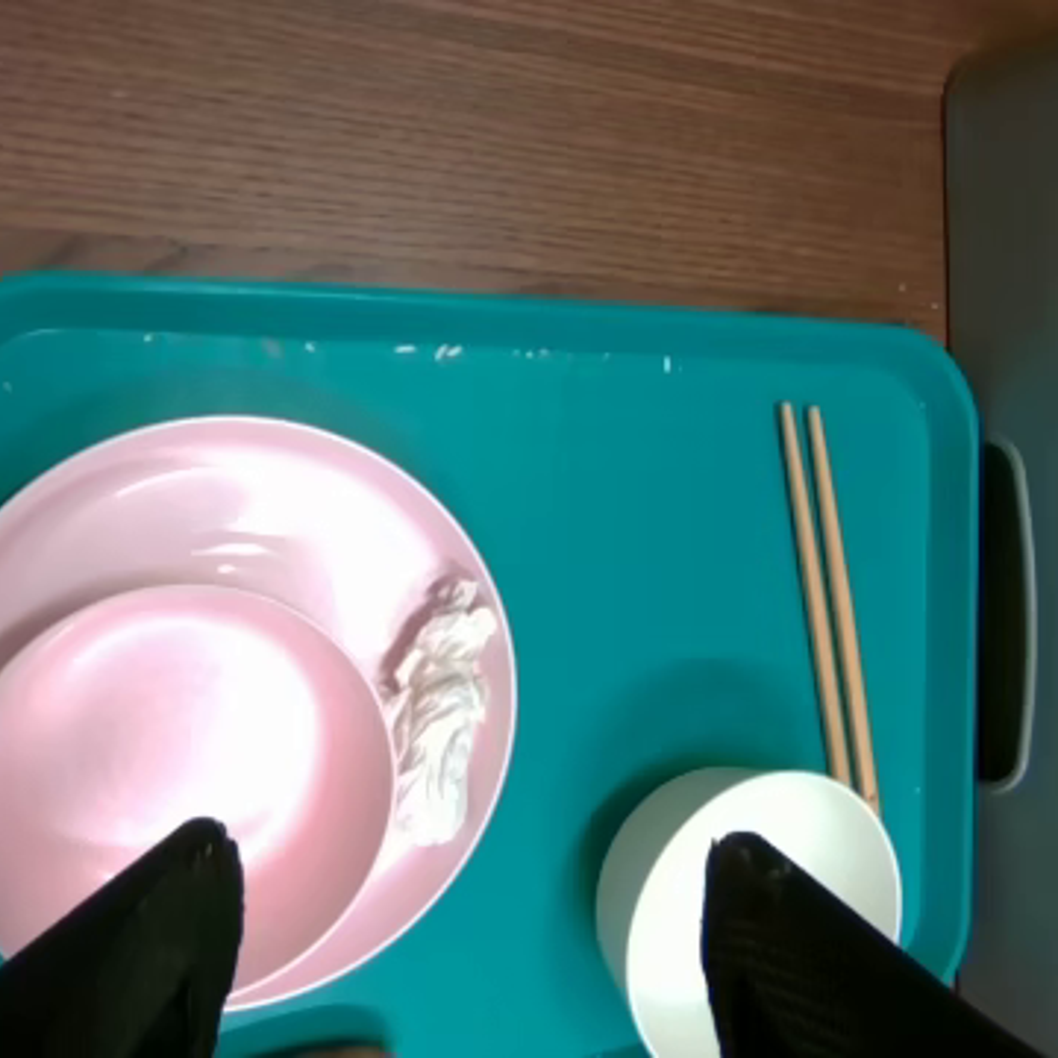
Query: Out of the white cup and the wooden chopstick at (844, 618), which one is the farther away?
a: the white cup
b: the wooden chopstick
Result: b
